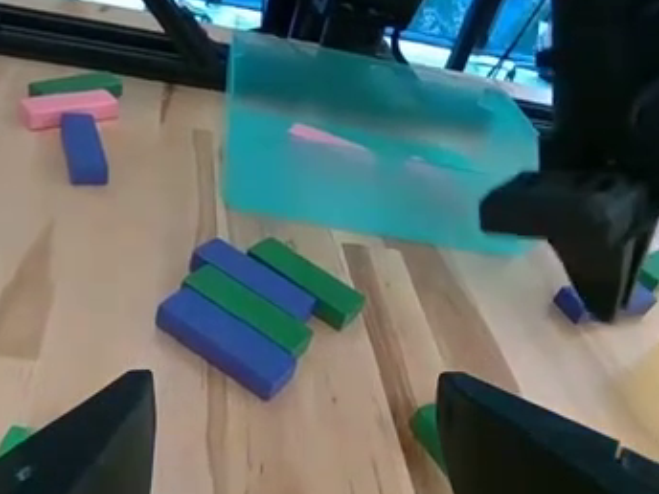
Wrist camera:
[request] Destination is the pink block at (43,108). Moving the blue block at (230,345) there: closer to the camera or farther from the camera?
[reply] farther
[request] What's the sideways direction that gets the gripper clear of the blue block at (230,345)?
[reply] right
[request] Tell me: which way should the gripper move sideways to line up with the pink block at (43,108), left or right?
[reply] left
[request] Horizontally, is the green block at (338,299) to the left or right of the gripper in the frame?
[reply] right
